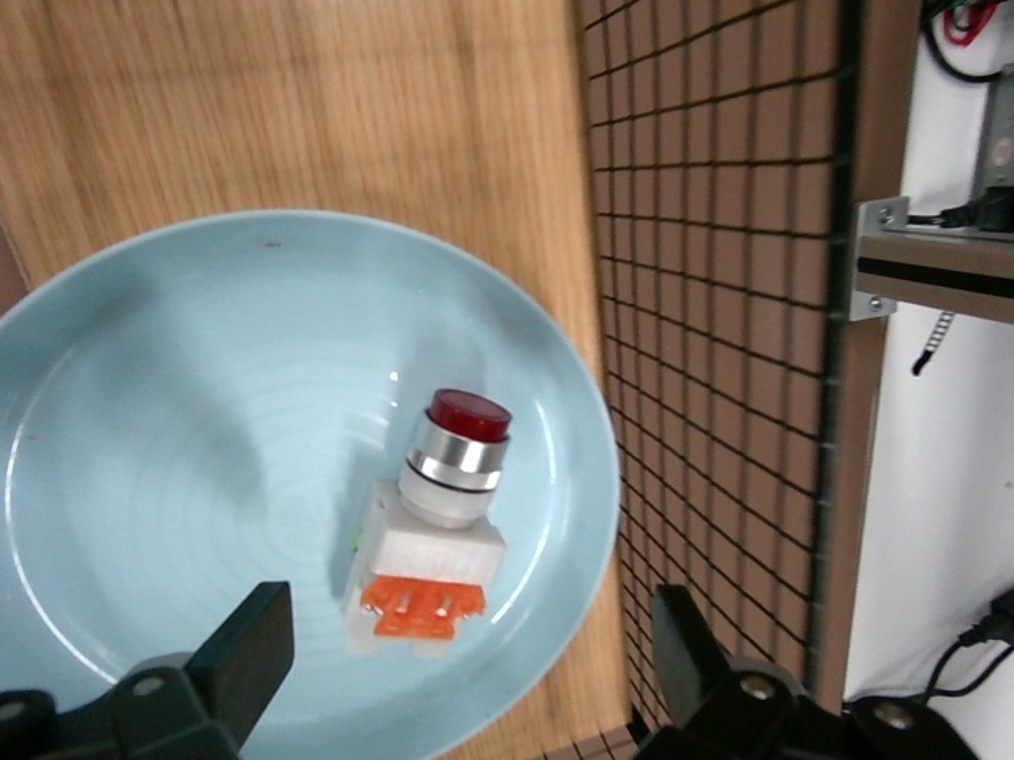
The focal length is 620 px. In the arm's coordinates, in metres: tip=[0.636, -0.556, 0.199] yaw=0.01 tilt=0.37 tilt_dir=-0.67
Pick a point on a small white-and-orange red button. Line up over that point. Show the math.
Small white-and-orange red button: at (433, 532)
Spot straight below the gripper: (458, 578)
Offset right in the image ≈ -0.006 m
Offset up in the image ≈ 0.017 m
Image right, in the arm's axes = (cos(yaw), sin(yaw)) = (cos(0.01), sin(0.01)) = (1.000, 0.010)
Image up, in the arm's axes = (-sin(yaw), cos(yaw)) = (-0.010, 1.000)
Move = offset right · image right + offset up · image up = -0.006 · (1.000, 0.010) + 0.017 · (-0.010, 1.000) = (-0.006, 0.017) m
Target = tip + move = (0.636, -0.556) + (-0.006, 0.017) = (0.630, -0.539) m
Distance to move = √((-0.006)² + 0.017²) = 0.018 m
Already lined up (within 0.02 m)? 0.018 < 0.02, so yes
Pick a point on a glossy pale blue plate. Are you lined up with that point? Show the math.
Glossy pale blue plate: at (143, 429)
Spot straight below the gripper: (458, 578)
Offset right in the image ≈ -0.081 m
Offset up in the image ≈ 0.049 m
Image right, in the arm's axes = (cos(yaw), sin(yaw)) = (cos(0.01), sin(0.01)) = (1.000, 0.010)
Image up, in the arm's axes = (-sin(yaw), cos(yaw)) = (-0.010, 1.000)
Move = offset right · image right + offset up · image up = -0.081 · (1.000, 0.010) + 0.049 · (-0.010, 1.000) = (-0.081, 0.048) m
Target = tip + move = (0.636, -0.556) + (-0.081, 0.048) = (0.555, -0.508) m
Distance to move = √((-0.081)² + 0.048²) = 0.094 m
Lined up (within 0.02 m)? 0.094 ≥ 0.02, so no
